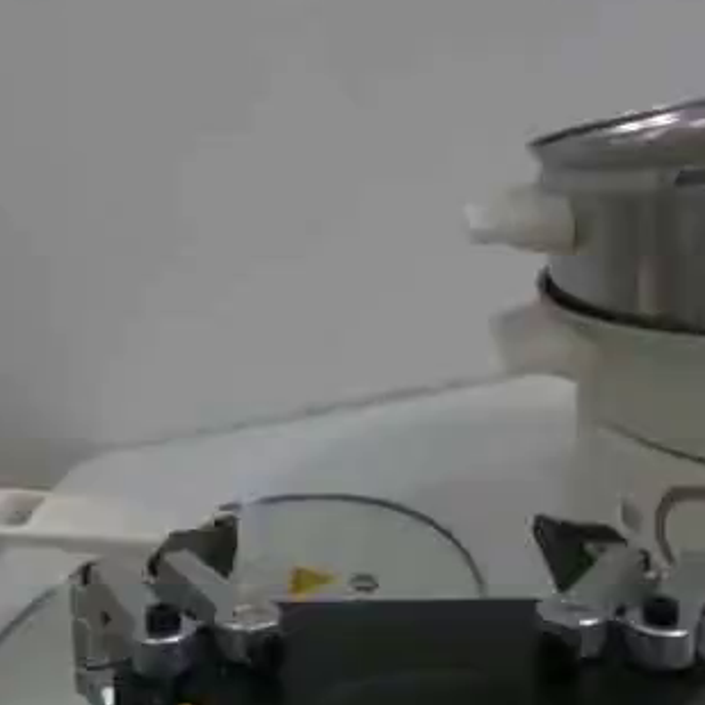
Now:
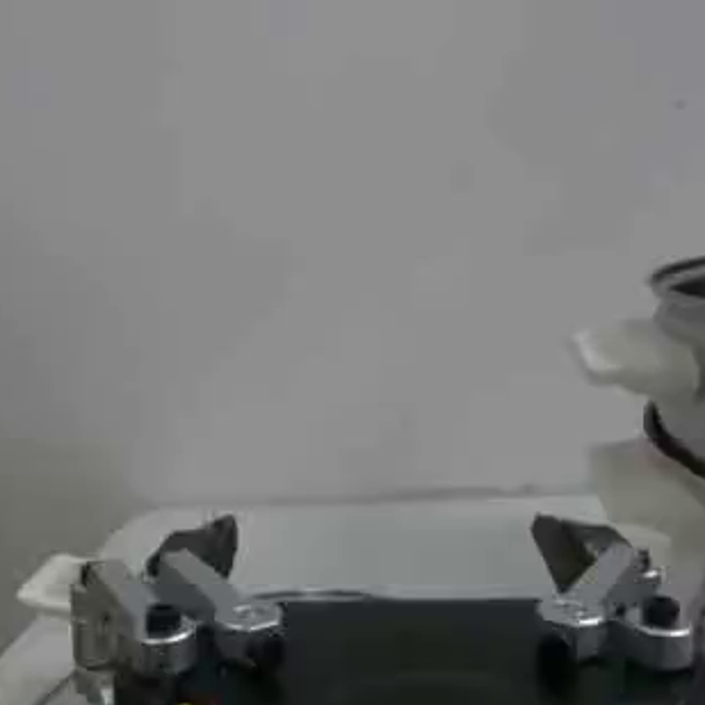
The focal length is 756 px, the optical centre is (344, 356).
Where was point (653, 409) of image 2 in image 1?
[546, 273]
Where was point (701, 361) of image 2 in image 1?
[575, 208]
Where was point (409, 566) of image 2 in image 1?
[347, 467]
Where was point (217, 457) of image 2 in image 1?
[150, 393]
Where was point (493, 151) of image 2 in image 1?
[382, 54]
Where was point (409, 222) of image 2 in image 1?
[308, 134]
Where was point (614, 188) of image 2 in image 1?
[503, 78]
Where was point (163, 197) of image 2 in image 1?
[56, 136]
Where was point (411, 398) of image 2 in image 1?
[332, 309]
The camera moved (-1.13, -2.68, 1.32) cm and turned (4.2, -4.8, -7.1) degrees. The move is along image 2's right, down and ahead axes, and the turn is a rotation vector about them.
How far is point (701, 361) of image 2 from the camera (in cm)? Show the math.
Same point in image 1: (575, 208)
Lens distortion: small
With the camera's turn undone = (575, 208) rotated by (-4.2, 4.8, 7.1) degrees = (657, 295)
Disparity in y = 295 - 361 = -66 px
Pixels from centre = 295 - 356 = -61 px
Depth = (focal length * move down - pixels from centre * move ahead) / disparity = (756 * (-2.68) - (-61) * 1.32) / (-66) = (-2026.08 - (-80.52)) / (-66) = -1945.56 / (-66) = 29.5 cm
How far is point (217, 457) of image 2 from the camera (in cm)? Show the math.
Same point in image 1: (150, 393)
Lens distortion: small
With the camera's turn undone = (150, 393) rotated by (-4.2, 4.8, 7.1) degrees = (209, 427)
Disparity in y = 427 - 457 = -30 px
Pixels from centre = 427 - 356 = 71 px
Depth = (focal length * move down - pixels from centre * move ahead) / disparity = (756 * (-2.68) - 71 * 1.32) / (-30) = (-2026.08 - 93.72) / (-30) = -2119.8 / (-30) = 70.7 cm
